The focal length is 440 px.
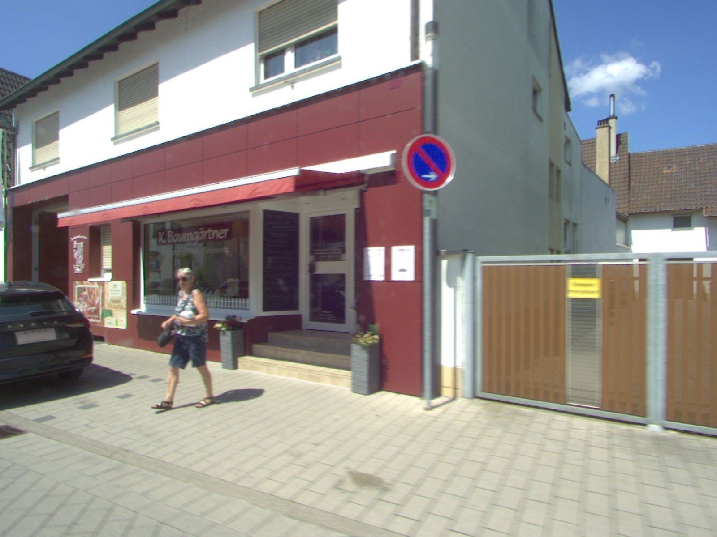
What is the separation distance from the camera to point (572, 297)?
480cm

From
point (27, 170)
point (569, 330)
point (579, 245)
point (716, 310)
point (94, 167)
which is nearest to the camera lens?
point (716, 310)

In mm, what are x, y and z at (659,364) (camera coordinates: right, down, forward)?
(2932, 899, 4343)

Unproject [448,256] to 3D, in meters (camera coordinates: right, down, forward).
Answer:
(1.11, -0.14, 5.47)

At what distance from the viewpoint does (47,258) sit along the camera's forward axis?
1369cm

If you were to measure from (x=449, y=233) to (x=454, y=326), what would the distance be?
4.31 ft

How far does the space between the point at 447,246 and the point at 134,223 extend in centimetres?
684

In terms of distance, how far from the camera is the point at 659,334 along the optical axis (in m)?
4.35

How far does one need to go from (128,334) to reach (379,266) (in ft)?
20.9

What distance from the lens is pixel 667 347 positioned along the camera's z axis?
14.2 ft

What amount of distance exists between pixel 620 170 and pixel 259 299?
24.9 meters

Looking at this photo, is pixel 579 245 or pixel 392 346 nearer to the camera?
pixel 392 346

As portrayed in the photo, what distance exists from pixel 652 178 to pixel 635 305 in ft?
81.0

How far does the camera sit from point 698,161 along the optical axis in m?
24.4

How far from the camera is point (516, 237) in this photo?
29.6 feet

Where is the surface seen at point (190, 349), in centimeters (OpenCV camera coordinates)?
(-196, 91, 507)

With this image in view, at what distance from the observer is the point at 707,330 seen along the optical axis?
4.17 m

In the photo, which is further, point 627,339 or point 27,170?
point 27,170

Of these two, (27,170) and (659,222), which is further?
(659,222)

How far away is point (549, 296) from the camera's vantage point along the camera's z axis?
15.9ft

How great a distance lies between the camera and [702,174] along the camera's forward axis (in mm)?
23553

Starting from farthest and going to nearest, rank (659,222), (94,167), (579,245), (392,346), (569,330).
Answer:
(659,222)
(579,245)
(94,167)
(392,346)
(569,330)

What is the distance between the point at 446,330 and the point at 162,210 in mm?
4226
